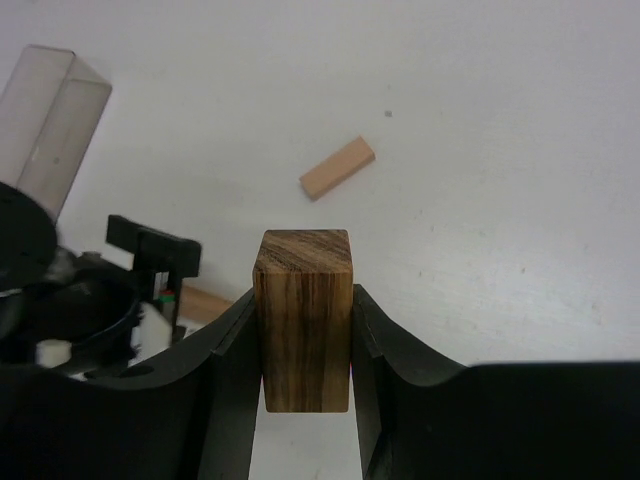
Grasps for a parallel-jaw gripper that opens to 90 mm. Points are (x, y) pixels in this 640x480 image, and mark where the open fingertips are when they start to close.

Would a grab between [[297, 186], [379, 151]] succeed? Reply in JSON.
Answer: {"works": true}

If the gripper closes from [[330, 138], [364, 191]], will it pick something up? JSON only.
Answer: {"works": true}

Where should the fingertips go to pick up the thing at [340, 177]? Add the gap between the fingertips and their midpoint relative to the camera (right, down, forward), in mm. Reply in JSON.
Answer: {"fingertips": [[325, 153], [351, 188]], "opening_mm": 47, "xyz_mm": [16, -72, 392]}

